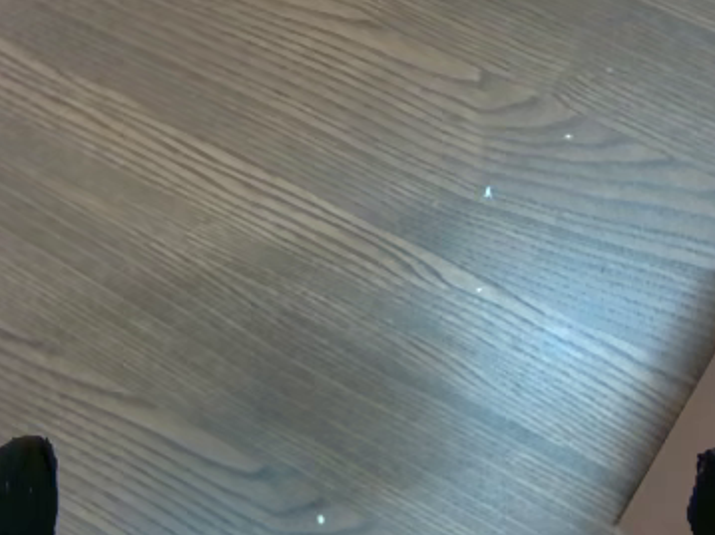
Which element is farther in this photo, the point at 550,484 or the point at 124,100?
the point at 124,100

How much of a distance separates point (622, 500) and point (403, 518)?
0.130 metres

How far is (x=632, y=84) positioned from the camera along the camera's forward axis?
40.6 cm

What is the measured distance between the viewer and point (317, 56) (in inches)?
16.68

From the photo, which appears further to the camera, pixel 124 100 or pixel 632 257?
pixel 124 100

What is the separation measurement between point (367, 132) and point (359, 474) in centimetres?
21.3

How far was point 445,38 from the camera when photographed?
1.374 feet

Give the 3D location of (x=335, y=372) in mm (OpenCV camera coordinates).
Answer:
(-13, 64, 401)

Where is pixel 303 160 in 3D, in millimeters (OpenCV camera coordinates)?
(-34, -70, 417)

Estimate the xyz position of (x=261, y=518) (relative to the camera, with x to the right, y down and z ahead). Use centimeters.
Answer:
(-5.7, 15.0, 39.6)

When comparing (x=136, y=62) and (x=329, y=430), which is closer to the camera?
(x=329, y=430)

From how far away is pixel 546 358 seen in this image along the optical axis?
393mm

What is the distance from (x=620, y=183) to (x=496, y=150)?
0.080m

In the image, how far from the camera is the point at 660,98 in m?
0.404

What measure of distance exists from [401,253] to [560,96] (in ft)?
0.477

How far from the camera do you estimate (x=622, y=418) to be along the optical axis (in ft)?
1.266

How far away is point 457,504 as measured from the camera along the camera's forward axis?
0.388 meters

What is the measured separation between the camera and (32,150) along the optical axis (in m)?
0.431

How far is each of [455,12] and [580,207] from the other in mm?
153

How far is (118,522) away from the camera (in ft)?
1.317

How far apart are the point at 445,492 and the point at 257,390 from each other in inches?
5.06
